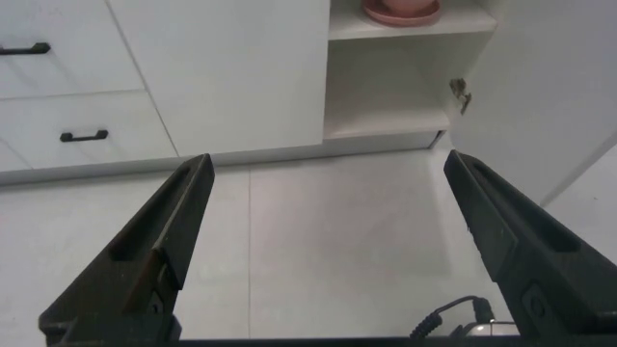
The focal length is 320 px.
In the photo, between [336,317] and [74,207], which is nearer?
[336,317]

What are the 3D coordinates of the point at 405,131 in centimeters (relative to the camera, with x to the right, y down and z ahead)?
(27.9, -12.8, 88.3)

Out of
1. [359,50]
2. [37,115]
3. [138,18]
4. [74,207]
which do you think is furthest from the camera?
[359,50]

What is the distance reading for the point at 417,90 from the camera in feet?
3.215

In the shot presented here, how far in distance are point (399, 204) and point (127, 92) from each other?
71.0 centimetres

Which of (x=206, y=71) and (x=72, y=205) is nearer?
(x=206, y=71)

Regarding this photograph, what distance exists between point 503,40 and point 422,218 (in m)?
0.451

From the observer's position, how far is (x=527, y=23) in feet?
1.942

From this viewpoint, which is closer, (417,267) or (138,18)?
(138,18)

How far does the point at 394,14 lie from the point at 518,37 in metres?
0.246

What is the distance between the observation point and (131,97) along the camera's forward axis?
66.4cm

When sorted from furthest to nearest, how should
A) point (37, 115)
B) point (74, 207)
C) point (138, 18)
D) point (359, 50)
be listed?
point (359, 50) → point (74, 207) → point (37, 115) → point (138, 18)

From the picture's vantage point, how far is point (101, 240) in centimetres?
78.0

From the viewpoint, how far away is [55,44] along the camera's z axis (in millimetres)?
563

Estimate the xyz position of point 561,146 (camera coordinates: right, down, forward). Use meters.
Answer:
(0.471, -0.055, 0.572)

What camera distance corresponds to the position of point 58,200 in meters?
0.851

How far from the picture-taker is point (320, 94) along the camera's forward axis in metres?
0.729

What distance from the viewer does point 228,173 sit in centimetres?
92.4

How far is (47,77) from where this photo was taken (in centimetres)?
61.0

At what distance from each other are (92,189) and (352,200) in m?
0.722

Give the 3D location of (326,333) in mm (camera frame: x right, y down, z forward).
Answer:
(44, 326, 659)

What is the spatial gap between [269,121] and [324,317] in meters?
0.464

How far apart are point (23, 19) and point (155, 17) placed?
21.2 cm
